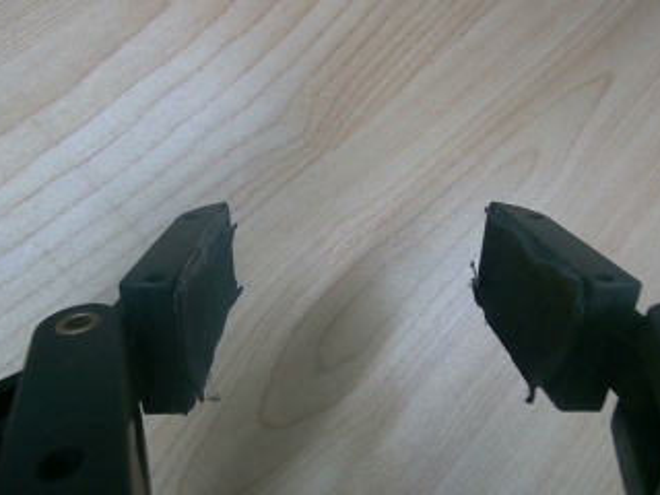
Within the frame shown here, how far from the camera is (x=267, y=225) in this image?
13.5 centimetres

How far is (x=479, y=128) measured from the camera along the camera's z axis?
0.508 feet

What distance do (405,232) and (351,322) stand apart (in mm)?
33

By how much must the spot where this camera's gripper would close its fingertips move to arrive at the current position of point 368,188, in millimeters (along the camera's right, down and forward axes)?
(8, -14, 35)

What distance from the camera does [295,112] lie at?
0.145 metres

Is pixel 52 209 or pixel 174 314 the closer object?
pixel 174 314

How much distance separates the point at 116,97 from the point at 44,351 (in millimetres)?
97

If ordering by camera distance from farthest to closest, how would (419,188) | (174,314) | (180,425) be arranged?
(419,188) → (180,425) → (174,314)

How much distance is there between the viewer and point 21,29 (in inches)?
5.38

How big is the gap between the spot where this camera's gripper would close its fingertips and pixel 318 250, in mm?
29

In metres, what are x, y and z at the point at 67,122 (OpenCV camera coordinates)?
(-0.078, -0.037, 0.132)

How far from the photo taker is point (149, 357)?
7.5cm

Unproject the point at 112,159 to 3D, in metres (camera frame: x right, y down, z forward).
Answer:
(-0.064, -0.026, 0.132)

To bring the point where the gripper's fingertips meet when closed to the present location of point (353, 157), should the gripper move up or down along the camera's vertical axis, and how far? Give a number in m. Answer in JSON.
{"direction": "up", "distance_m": 0.024}

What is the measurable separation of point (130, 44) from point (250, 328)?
98 mm

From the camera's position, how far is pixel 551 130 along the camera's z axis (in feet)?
0.524

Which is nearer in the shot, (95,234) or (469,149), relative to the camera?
(95,234)

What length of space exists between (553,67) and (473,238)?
7.8cm

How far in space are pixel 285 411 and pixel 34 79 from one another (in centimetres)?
12.4

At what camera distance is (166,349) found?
7.5cm

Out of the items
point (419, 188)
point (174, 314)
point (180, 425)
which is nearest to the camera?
point (174, 314)

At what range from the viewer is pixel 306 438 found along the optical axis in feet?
0.404

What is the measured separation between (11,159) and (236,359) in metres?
0.087

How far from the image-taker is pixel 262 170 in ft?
0.455

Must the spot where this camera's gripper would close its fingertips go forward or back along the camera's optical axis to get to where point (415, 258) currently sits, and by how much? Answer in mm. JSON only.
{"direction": "forward", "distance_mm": 32}

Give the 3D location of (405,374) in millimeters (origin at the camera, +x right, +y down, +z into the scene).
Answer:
(22, 37, 132)
